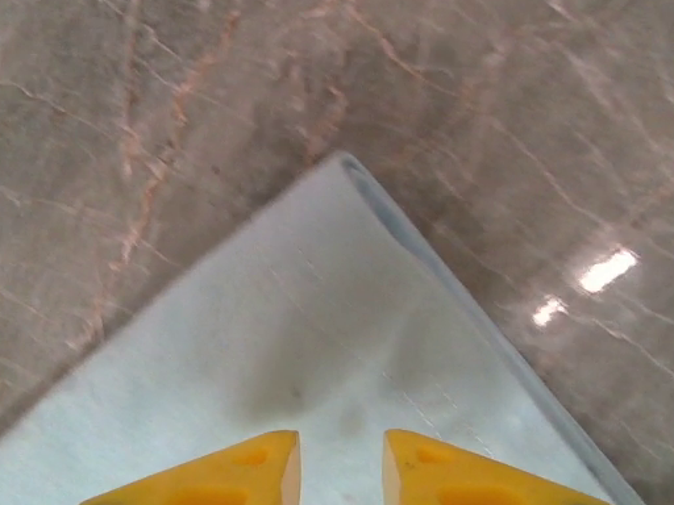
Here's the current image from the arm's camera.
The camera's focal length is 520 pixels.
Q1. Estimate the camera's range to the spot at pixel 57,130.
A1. 10.3 centimetres.

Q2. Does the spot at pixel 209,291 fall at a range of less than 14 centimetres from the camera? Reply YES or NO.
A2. YES.

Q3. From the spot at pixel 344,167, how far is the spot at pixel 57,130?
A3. 5.8 centimetres.

